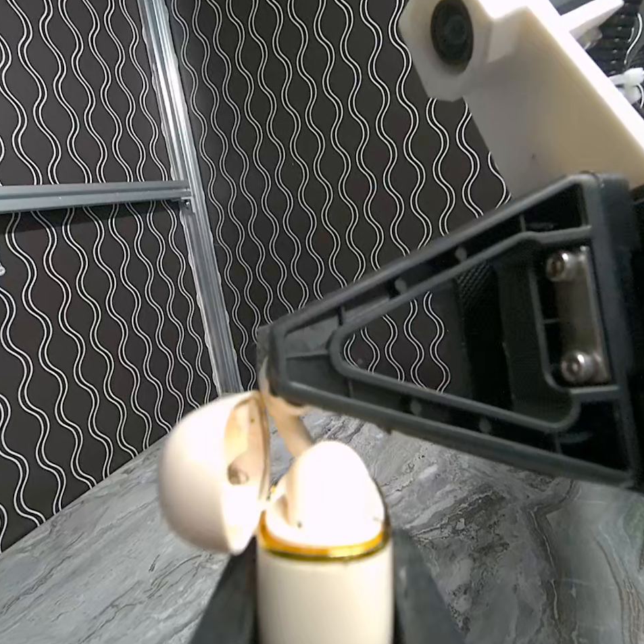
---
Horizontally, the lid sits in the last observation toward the left.
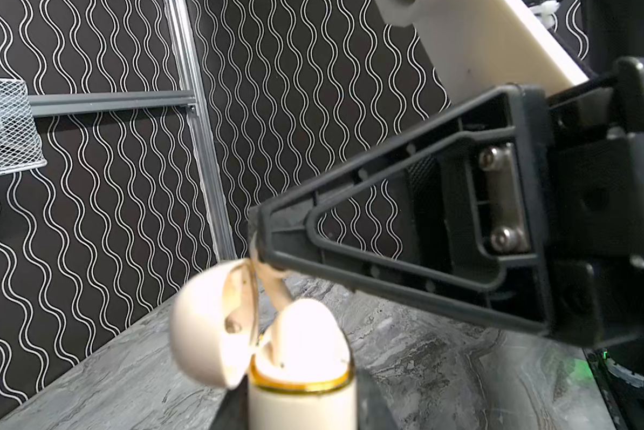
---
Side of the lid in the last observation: left.
